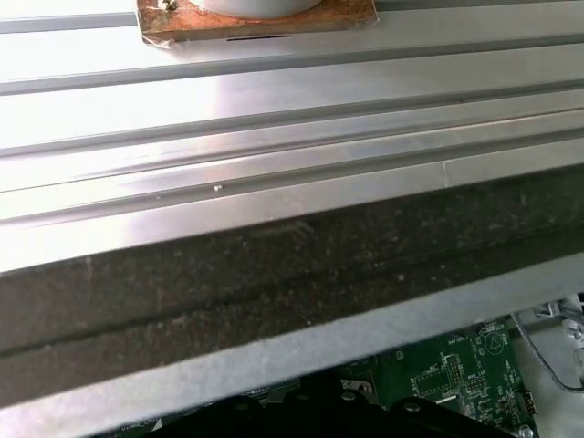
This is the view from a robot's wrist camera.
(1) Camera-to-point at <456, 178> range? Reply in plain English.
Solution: Around 25.1 cm.
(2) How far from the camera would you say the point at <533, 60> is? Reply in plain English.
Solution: Depth: 28.4 cm.
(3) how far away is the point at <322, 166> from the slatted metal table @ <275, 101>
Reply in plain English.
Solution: Approximately 5.3 cm.
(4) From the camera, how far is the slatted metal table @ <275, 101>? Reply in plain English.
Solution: That's 23.8 cm.
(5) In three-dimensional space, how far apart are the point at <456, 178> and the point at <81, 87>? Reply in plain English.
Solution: It comes to 24.9 cm.
